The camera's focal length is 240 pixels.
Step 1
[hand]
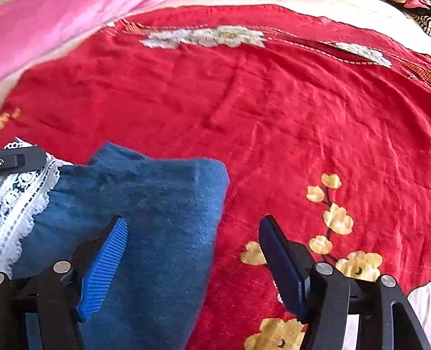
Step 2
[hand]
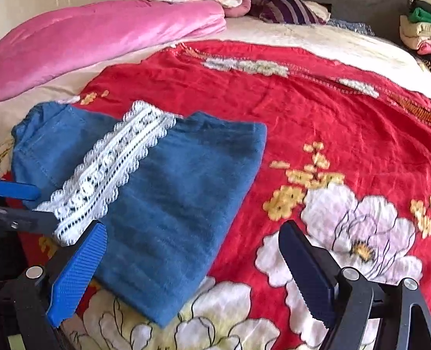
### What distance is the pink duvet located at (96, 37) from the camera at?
0.626m.

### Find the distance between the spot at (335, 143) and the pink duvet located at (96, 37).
0.760m.

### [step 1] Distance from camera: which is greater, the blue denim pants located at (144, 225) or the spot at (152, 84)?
The spot at (152, 84).

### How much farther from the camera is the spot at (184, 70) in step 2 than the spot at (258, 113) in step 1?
0.250m.

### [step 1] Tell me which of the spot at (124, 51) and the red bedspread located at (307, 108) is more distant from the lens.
The spot at (124, 51).

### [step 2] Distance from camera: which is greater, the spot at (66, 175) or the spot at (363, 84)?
The spot at (363, 84).

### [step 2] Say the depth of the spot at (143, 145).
0.254m.

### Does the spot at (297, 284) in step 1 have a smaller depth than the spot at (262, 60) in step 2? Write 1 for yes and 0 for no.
1

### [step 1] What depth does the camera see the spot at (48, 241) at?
0.114m.

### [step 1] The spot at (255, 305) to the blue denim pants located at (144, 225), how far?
0.071m.

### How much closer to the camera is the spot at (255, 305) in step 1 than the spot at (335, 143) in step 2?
0.191m.

